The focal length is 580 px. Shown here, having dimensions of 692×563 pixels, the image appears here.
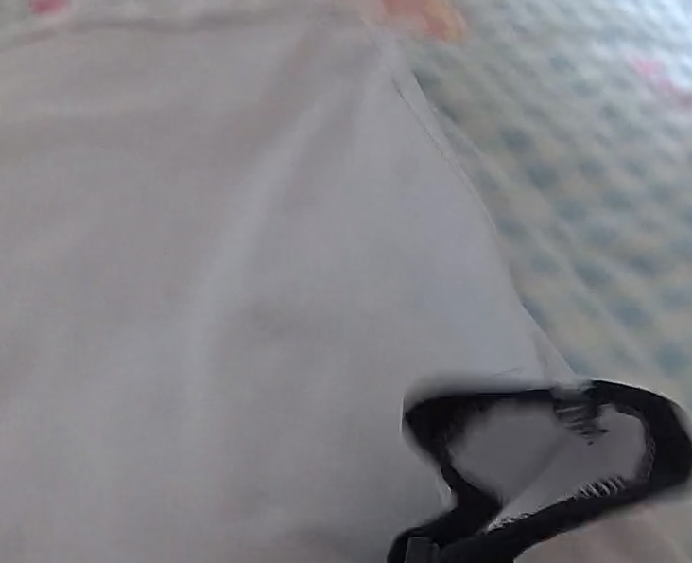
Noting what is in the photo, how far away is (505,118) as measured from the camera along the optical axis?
0.343 meters

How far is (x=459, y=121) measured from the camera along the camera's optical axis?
328 millimetres

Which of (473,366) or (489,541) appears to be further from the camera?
(473,366)

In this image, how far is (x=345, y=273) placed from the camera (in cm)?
21.1

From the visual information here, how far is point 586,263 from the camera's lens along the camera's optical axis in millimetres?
262

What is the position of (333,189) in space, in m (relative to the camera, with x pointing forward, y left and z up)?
(0.243, 0.006, 0.039)

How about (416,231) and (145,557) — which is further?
(416,231)

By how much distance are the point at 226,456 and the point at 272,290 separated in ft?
0.207

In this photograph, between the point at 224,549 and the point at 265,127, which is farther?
the point at 265,127

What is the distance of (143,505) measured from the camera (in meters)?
0.142

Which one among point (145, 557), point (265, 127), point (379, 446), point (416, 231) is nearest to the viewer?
point (145, 557)

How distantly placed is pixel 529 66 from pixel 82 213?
31.4 cm

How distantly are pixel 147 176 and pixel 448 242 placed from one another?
0.128m

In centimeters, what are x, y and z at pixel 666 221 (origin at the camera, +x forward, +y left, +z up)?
(28.4, -17.2, 3.9)

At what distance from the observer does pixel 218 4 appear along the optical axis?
36.2 centimetres

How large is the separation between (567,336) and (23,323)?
0.201 m

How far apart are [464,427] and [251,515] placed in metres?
0.062

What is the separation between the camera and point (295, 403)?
0.173m

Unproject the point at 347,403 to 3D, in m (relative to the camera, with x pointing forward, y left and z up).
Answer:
(0.175, 0.000, -0.037)

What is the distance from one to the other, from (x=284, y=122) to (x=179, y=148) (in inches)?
2.15

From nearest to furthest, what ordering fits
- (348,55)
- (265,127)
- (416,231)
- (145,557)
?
(145,557)
(416,231)
(265,127)
(348,55)

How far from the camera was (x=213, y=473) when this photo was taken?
153mm

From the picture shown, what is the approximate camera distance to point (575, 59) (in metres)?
0.394
